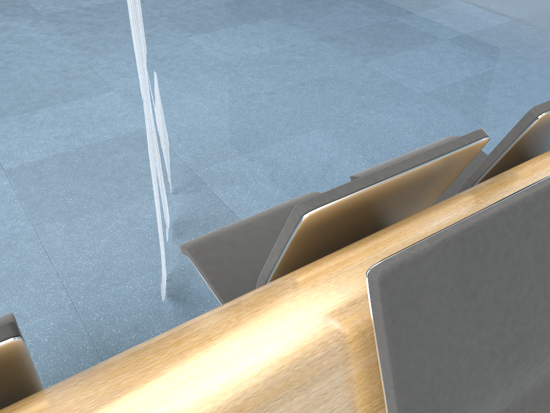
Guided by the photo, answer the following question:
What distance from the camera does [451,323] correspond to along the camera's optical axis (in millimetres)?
952

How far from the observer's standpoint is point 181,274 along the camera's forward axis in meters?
2.08

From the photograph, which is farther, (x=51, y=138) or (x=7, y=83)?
(x=7, y=83)

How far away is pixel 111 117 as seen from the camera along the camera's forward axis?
9.80ft

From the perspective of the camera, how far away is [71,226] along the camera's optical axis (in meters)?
2.28

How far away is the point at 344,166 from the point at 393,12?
2197 millimetres

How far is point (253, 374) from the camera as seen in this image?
0.85 metres

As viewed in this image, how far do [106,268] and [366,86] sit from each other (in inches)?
77.1

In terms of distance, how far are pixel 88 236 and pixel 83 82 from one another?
4.70 feet

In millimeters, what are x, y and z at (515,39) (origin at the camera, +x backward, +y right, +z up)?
(-3955, 1674, 1162)

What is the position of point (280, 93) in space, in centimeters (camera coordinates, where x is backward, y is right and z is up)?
(-324, 3, 65)

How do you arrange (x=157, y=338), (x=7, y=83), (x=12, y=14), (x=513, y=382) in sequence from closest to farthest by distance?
1. (x=157, y=338)
2. (x=513, y=382)
3. (x=7, y=83)
4. (x=12, y=14)

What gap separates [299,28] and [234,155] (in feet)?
5.69

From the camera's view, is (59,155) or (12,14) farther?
(12,14)

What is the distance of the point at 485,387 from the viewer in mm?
1048

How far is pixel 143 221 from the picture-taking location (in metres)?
2.31

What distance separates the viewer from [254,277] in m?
1.53

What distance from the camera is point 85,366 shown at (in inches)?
68.8

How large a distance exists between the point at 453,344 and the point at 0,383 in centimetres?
73

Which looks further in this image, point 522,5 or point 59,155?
point 522,5

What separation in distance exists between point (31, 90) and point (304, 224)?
2755 millimetres

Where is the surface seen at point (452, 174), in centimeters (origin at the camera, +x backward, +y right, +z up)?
(-126, 40, 7)

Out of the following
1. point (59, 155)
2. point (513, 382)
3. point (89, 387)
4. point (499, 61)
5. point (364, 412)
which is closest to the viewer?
point (89, 387)
